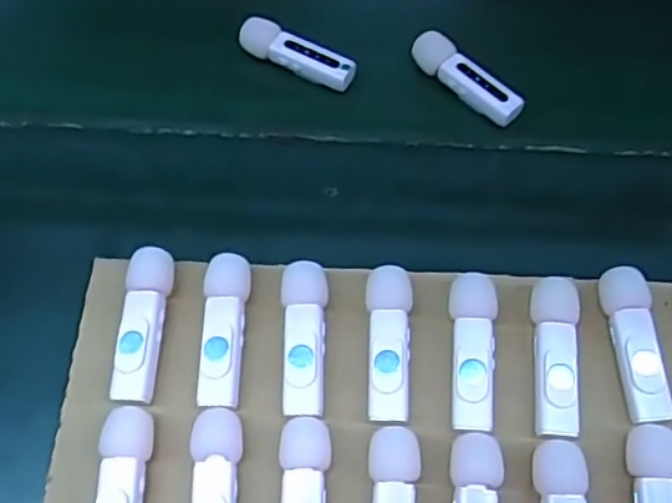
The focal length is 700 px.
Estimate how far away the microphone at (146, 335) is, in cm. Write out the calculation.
Opposite edges: (154, 246), (131, 401)
Physical size across the line of sight ≈ 6.5 cm
Size in pixels = √((154 − 131)² + (401 − 246)²) = 157 px
Depth = focal length × physical size ÷ size in pixels = 700 × 6.5 ÷ 157 = 29.0 cm
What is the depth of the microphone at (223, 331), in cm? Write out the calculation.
Opposite edges: (229, 252), (219, 406)
Physical size across the line of sight ≈ 6.4 cm
Size in pixels = √((229 − 219)² + (406 − 252)²) = 154 px
Depth = focal length × physical size ÷ size in pixels = 700 × 6.4 ÷ 154 = 29.1 cm
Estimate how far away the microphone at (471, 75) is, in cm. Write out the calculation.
Opposite edges: (415, 39), (515, 118)
Physical size across the line of sight ≈ 6.6 cm
Size in pixels = √((515 − 415)² + (118 − 39)²) = 127 px
Depth = focal length × physical size ÷ size in pixels = 700 × 6.6 ÷ 127 = 36.4 cm
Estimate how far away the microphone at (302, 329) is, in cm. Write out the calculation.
Opposite edges: (304, 261), (304, 416)
Physical size across the line of sight ≈ 6.4 cm
Size in pixels = 416 − 261 = 155 px
Depth = focal length × physical size ÷ size in pixels = 700 × 6.4 ÷ 155 = 28.9 cm
